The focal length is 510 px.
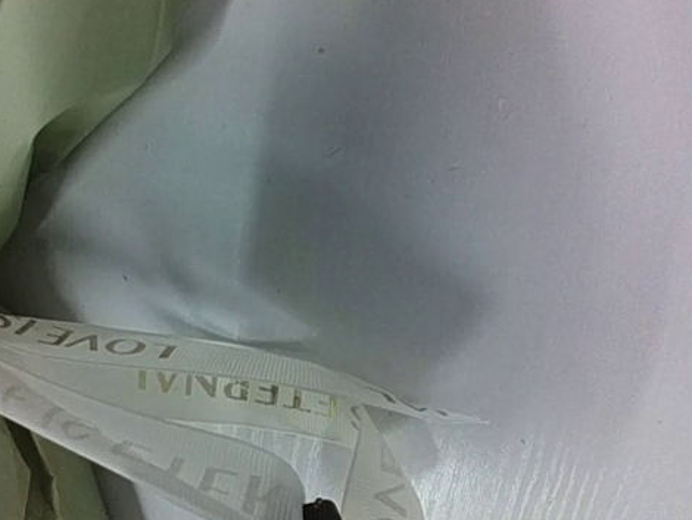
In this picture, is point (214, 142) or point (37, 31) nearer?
point (37, 31)

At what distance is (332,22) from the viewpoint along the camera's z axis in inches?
4.70

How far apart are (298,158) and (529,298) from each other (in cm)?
6.7

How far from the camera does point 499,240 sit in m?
0.118

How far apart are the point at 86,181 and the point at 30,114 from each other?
45mm

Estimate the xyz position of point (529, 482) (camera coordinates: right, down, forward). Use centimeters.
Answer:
(5.1, 5.9, 12.3)

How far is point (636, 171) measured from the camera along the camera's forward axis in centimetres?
10.9

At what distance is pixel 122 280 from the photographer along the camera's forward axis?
14.0 cm

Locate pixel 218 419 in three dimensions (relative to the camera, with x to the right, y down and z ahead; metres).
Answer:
(-0.031, 0.039, 0.118)

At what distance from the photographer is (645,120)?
0.107m

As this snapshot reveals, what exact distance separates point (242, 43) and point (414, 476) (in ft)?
0.410

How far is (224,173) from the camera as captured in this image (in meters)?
0.130

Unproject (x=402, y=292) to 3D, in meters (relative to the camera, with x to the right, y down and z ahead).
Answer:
(0.014, 0.008, 0.124)

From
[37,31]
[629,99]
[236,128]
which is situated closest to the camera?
[37,31]

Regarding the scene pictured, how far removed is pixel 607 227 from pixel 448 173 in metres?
0.041

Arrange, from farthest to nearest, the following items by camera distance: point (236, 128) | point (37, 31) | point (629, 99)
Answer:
point (236, 128), point (629, 99), point (37, 31)

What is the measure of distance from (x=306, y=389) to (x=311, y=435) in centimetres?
1.2

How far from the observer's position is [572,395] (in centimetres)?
11.8

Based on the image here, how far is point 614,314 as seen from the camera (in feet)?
0.374

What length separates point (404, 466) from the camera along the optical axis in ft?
0.422

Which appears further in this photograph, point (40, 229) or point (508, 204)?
point (40, 229)

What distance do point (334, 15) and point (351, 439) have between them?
10.9 centimetres
